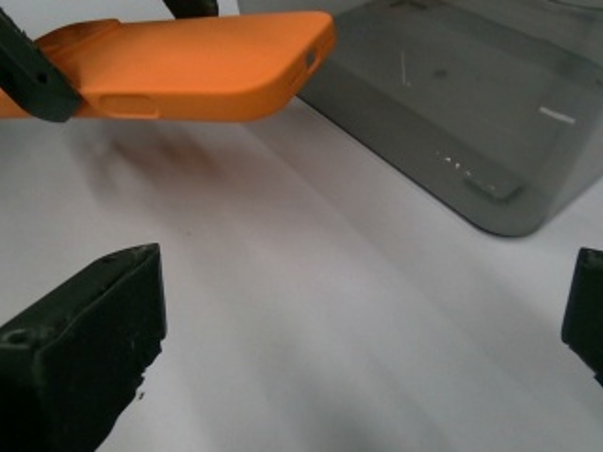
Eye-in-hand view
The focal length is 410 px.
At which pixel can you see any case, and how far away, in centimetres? [159, 64], 15 centimeters
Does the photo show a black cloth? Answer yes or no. no
